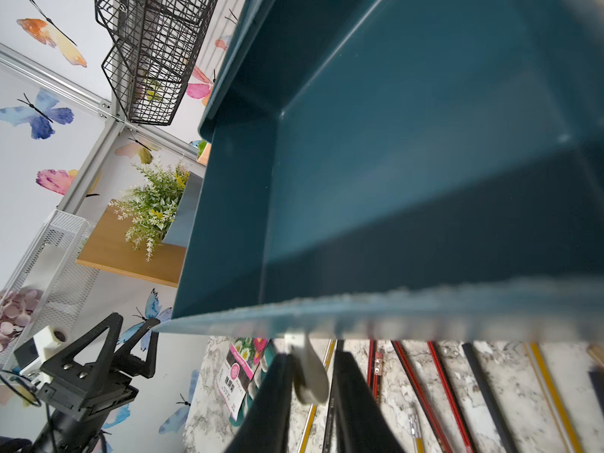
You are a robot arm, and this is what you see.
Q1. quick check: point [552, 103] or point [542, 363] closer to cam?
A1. Point [552, 103] is in front.

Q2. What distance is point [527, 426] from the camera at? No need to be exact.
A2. 6 in.

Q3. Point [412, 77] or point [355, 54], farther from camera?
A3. It would be point [355, 54].

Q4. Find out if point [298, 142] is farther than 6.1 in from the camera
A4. Yes

